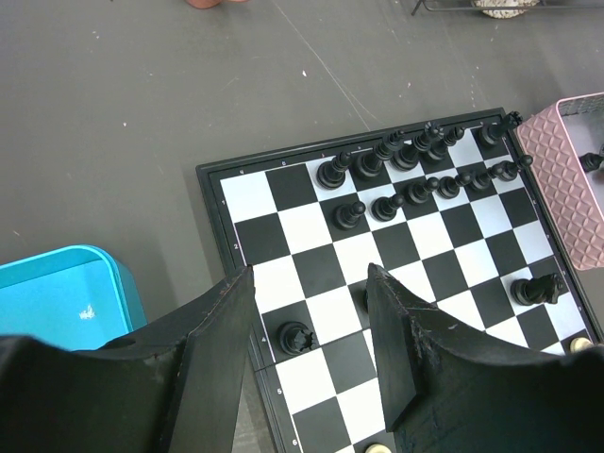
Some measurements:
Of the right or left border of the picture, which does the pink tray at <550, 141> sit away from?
Left.
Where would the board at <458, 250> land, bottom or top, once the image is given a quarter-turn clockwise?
Bottom.
